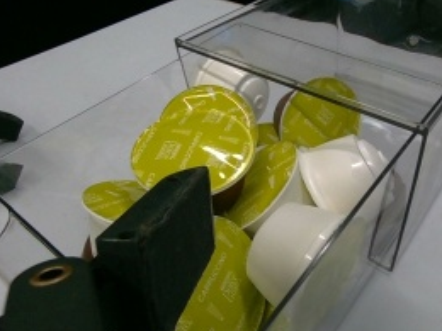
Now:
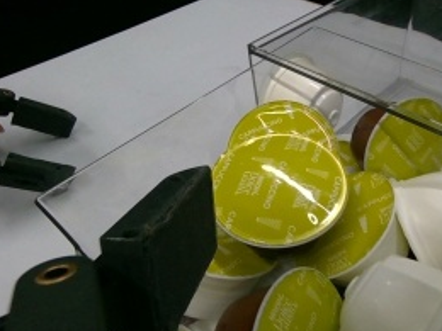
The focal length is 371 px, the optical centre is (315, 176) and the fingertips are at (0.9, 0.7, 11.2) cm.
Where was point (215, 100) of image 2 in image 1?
[147, 89]
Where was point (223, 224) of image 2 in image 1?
[144, 184]
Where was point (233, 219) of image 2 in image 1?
[153, 179]
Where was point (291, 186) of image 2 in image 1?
[205, 150]
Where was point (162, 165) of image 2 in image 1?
[104, 152]
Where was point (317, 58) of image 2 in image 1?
[243, 51]
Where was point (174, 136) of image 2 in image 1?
[112, 125]
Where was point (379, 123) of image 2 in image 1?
[290, 99]
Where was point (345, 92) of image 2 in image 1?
[268, 78]
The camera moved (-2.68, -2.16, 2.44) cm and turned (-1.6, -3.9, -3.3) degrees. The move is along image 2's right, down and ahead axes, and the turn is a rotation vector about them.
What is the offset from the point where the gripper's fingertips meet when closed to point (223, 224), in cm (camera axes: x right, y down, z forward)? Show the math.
In image 1: (144, 184)
Lens distortion: small
Without the rotation = (144, 184) rotated by (1.6, 3.9, 3.3) degrees = (174, 165)
Parallax in y = 165 − 224 = -59 px
Pixels from centre = 165 − 176 = -11 px
Depth = (focal length × move down − pixels from centre × move ahead) / parallax = (371 × (-2.16) − (-11) × 2.44) / (-59) = (-801.36 − (-26.84)) / (-59) = -774.52 / (-59) = 13.1 cm
Right of the camera = (x − centre x) × depth / focal length = (223 − 315) × 13.1 / 371 = -3.2 cm
Down from the camera = (y − centre y) × depth / focal length = (224 − 176) × 13.1 / 371 = 1.7 cm
Offset = (right, down, depth) − fingertips = (-3.2, 1.7, 13.1) − (0.9, 0.7, 11.2) = (-4.1, 1.0, 1.9) cm
Between the fingers? maybe
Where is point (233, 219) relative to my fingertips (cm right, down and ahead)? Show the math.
In image 1: (153, 179)
Lens distortion: small
Without the rotation = (153, 179) rotated by (1.6, 3.9, 3.3) degrees = (183, 160)
Parallax in y = 160 − 219 = -59 px
Pixels from centre = 160 − 176 = -16 px
Depth = (focal length × move down − pixels from centre × move ahead) / parallax = (371 × (-2.16) − (-16) × 2.44) / (-59) = (-801.36 − (-39.04)) / (-59) = -762.32 / (-59) = 12.9 cm
Right of the camera = (x − centre x) × depth / focal length = (233 − 315) × 12.9 / 371 = -2.9 cm
Down from the camera = (y − centre y) × depth / focal length = (219 − 176) × 12.9 / 371 = 1.5 cm
Offset = (right, down, depth) − fingertips = (-2.9, 1.5, 12.9) − (0.9, 0.7, 11.2) = (-3.8, 0.8, 1.7) cm
Between the fingers? maybe
